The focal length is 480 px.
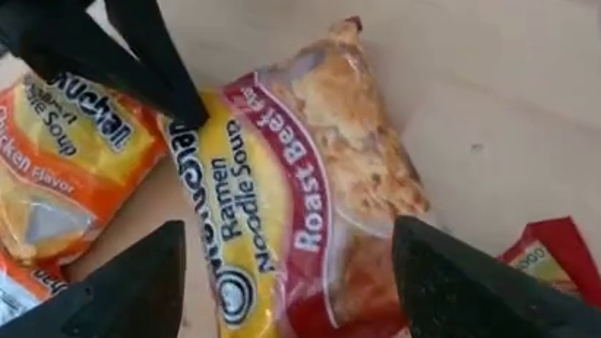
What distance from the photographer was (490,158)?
0.20 meters

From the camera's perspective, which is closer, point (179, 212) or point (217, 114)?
point (217, 114)

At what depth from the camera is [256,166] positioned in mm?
189

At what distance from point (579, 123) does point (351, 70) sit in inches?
3.53

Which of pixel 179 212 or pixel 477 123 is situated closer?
pixel 477 123

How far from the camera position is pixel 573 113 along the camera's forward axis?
196mm

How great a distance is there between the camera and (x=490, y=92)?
0.680ft

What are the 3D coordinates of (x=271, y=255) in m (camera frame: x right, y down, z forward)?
(-0.011, 0.032, 0.179)

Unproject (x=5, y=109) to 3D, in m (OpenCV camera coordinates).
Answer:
(-0.152, -0.031, 0.227)

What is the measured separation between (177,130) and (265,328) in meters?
0.09

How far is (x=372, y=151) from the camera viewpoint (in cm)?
17.8

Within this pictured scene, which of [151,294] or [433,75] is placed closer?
[151,294]

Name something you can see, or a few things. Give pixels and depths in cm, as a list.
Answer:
- red-and-yellow Roast Beef noodle packet (304,204): 18.0 cm
- orange Chicken packet (56,151): 21.6 cm

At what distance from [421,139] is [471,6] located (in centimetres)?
6.4

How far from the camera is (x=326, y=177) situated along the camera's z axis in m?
0.18

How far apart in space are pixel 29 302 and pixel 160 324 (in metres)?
0.18

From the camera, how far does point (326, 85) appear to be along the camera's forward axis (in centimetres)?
18.8

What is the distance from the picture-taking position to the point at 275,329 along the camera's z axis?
177 mm
